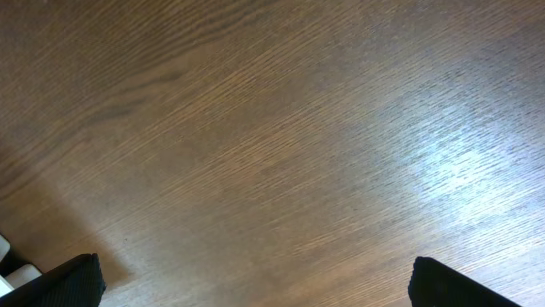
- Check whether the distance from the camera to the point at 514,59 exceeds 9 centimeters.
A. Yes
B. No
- A.
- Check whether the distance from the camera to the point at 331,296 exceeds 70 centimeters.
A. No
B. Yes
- A.
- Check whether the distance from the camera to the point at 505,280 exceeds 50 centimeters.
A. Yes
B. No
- B.
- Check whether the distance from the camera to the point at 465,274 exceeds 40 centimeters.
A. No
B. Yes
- A.
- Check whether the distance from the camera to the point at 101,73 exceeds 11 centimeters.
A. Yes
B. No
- A.
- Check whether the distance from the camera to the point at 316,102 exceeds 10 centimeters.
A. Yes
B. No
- A.
